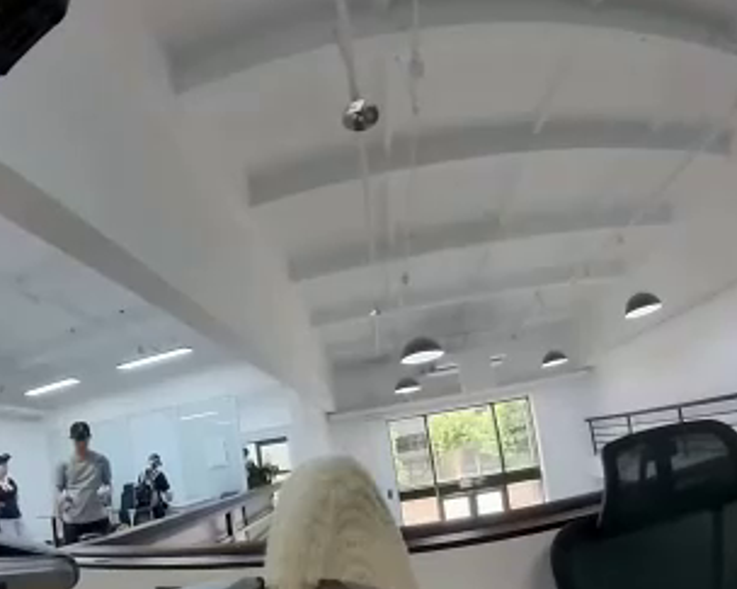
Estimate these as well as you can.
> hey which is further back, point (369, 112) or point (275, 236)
point (275, 236)
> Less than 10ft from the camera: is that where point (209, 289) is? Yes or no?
yes
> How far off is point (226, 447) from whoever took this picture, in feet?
approximately 16.5ft
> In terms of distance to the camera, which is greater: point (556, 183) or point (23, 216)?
point (556, 183)
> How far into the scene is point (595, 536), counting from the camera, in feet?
approximately 1.8ft
